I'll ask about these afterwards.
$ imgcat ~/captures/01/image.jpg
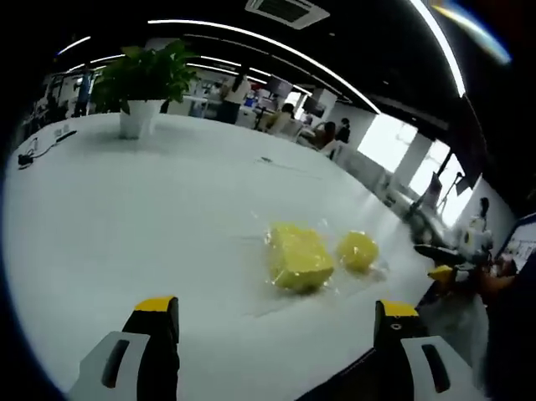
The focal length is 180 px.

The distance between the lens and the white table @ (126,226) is 17.3cm.
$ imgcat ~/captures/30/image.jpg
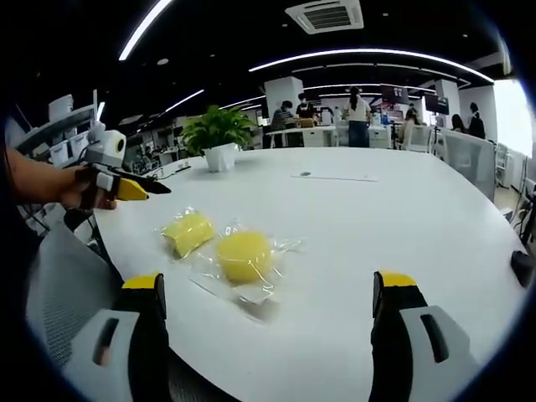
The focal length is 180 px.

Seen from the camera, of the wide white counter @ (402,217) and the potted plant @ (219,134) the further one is the potted plant.
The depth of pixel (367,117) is 224.7cm.
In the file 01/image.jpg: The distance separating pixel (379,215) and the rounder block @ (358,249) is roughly 45.9cm.
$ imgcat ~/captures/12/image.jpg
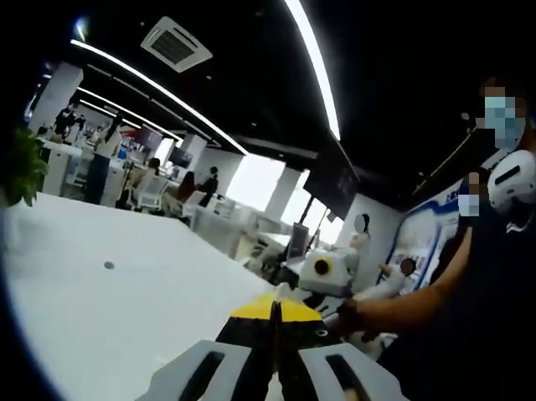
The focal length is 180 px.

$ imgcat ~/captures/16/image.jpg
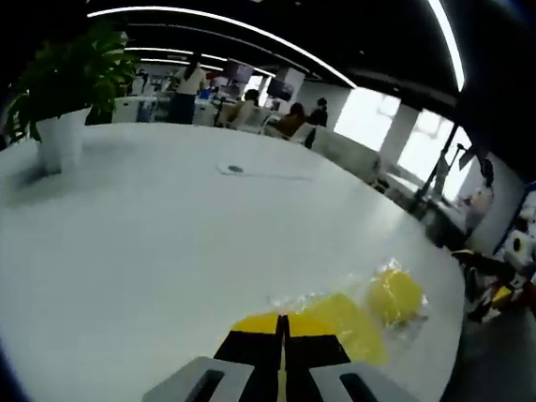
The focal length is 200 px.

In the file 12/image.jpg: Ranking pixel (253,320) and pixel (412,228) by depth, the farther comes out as pixel (412,228).
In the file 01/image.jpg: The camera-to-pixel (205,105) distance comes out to 240.9cm.
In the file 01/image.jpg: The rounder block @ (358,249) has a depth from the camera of 28.1cm.
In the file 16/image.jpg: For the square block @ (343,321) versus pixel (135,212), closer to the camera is the square block @ (343,321).
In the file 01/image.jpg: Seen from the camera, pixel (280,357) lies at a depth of 13.5cm.
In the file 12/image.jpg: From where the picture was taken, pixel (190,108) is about 323.3cm away.
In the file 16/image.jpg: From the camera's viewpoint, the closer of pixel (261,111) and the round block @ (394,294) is the round block @ (394,294).
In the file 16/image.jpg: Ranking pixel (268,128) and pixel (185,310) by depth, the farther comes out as pixel (268,128).
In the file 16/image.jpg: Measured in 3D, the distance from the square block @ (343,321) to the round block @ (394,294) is 10.2cm.
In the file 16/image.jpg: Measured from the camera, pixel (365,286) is 23.8cm away.
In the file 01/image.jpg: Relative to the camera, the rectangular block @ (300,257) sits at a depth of 20.8cm.
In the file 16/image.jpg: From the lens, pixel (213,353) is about 11.9cm away.
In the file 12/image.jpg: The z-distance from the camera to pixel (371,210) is 438.6cm.
